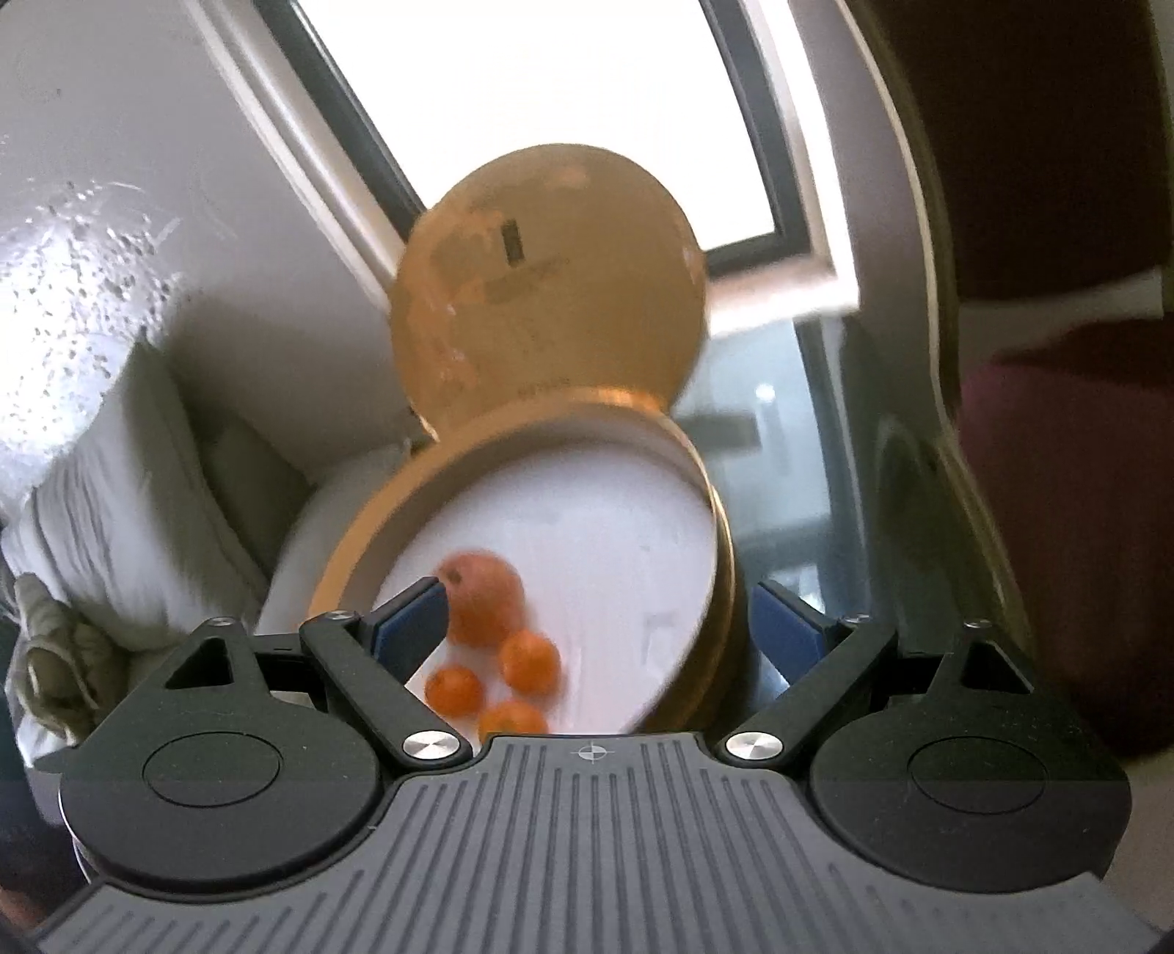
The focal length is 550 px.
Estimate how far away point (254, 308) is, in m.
0.592
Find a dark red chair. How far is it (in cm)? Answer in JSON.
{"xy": [1064, 478], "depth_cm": 31.6}
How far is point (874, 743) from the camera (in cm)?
5.5
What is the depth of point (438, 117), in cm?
54.7
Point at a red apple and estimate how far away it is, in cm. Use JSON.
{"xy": [483, 597], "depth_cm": 39.1}
